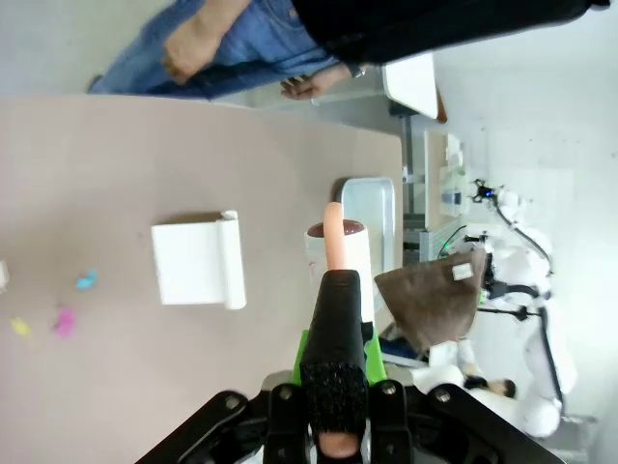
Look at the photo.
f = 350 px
Operator: How far away does point (565, 367) sit from the point where this was shot? Roughly is fine. Write numbers in words.
Robot: twenty-eight inches
Operator: what is the distance from camera to point (351, 207) minus the distance to point (236, 206)
Roughly is fine. Write numbers in words.
Robot: twelve inches
Operator: Let me check the distance from point (565, 367) to point (351, 207). Roughly is fine. Write numbers in words.
Robot: twenty-nine inches
Operator: From the camera, how far is point (547, 72)? Roughly is fine. Write numbers in words.
Robot: one hundred one inches
Operator: Tell me how far into the scene point (558, 72) sits, measured from the camera. Roughly is fine. Write numbers in words.
Robot: ninety-eight inches
